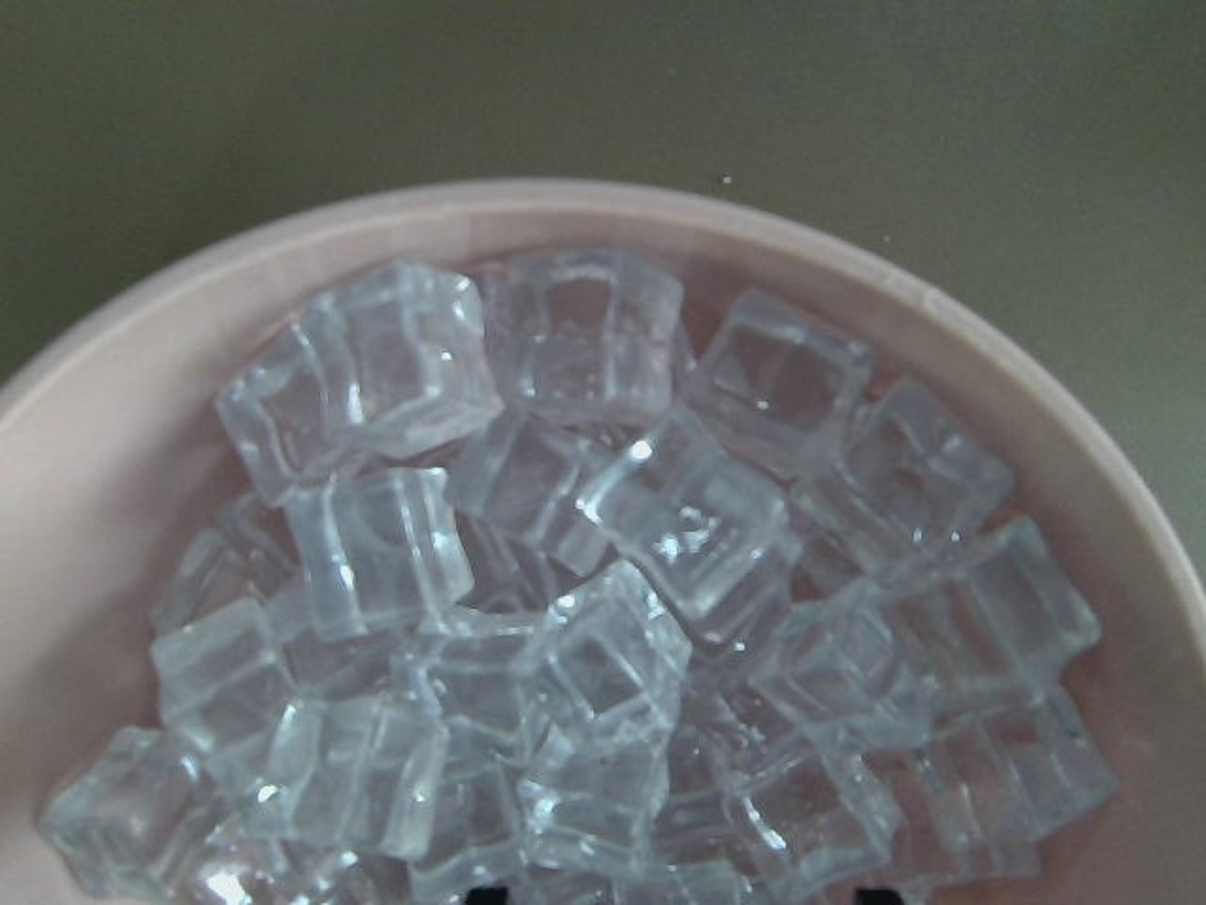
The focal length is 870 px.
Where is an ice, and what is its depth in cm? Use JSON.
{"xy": [585, 319], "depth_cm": 13.2}
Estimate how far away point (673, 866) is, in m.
0.17
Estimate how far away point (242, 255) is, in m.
0.10
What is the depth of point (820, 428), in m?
0.14
